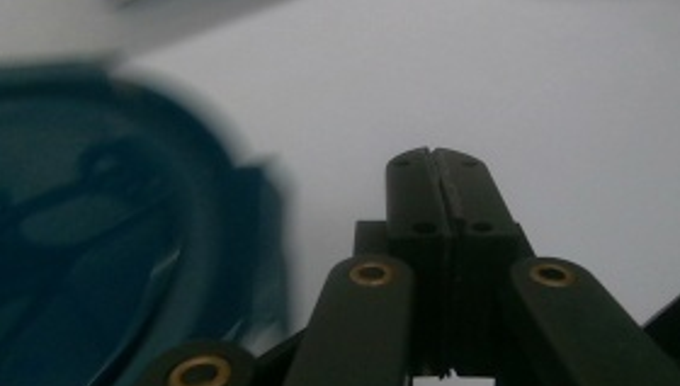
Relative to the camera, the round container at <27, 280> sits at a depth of 206 mm.
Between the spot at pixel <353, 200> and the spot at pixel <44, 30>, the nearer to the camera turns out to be the spot at pixel <353, 200>.
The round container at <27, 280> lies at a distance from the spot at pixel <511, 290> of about 193 mm.
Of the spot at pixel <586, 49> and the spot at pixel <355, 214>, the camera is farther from the spot at pixel <586, 49>.
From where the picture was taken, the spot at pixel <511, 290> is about 74 mm away.
